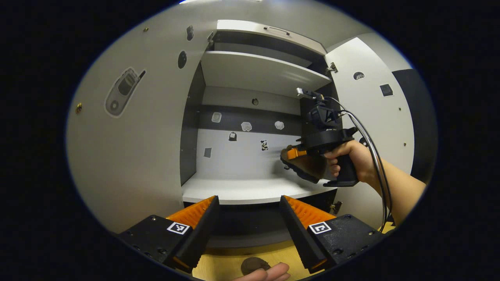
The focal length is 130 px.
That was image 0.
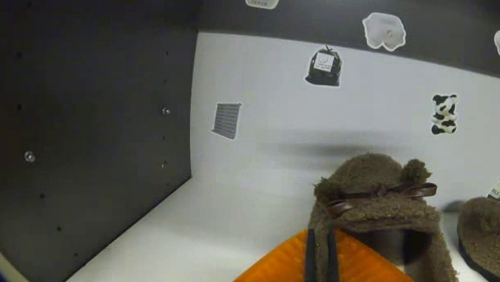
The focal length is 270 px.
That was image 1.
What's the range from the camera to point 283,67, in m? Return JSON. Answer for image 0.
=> {"result_m": 0.34}
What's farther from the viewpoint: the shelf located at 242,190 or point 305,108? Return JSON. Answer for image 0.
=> {"result": "point 305,108"}
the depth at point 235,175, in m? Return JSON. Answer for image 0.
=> {"result_m": 0.49}
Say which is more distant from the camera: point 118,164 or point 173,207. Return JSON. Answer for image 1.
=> {"result": "point 173,207"}
